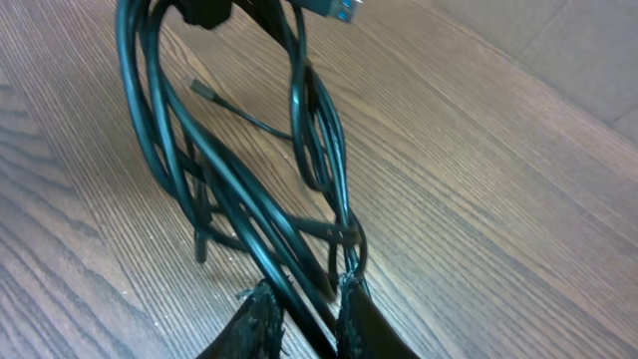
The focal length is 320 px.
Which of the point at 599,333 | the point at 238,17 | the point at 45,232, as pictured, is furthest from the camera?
the point at 238,17

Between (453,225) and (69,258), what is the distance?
312 mm

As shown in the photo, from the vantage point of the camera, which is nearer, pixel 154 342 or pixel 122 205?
pixel 154 342

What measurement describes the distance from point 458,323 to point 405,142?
17.7 cm

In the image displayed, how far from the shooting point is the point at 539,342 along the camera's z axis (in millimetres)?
255

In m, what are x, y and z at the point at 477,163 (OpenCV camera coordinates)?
(0.170, -0.016, 0.342)

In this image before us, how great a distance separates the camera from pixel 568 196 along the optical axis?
1.111ft

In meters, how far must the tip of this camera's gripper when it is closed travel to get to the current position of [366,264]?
0.18

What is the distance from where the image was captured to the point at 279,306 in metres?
0.08

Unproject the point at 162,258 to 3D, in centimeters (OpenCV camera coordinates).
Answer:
(-11.5, 6.0, 24.2)

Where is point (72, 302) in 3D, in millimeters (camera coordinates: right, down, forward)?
(-166, 85, 218)

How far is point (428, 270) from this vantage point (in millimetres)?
271

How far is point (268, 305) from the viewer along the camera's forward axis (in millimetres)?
74

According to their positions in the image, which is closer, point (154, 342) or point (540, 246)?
point (154, 342)

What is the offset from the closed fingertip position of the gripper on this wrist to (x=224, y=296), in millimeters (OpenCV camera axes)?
(-67, 52, 140)

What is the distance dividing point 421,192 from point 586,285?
0.17 meters

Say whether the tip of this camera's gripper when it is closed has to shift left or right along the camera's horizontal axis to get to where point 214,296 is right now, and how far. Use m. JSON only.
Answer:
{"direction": "left", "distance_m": 0.074}

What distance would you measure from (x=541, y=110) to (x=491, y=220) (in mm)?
199

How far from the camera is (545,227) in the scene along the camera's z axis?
0.31m

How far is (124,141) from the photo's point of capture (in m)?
0.29

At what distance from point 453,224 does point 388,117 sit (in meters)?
0.13

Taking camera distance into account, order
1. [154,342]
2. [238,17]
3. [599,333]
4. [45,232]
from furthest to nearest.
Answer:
[238,17] > [599,333] > [45,232] > [154,342]

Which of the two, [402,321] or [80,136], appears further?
[80,136]

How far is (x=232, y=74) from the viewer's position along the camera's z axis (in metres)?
0.35

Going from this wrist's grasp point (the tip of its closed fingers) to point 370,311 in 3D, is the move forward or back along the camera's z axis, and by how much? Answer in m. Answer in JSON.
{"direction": "back", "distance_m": 0.023}

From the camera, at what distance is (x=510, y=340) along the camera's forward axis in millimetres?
253

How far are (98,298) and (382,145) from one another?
10.70 inches
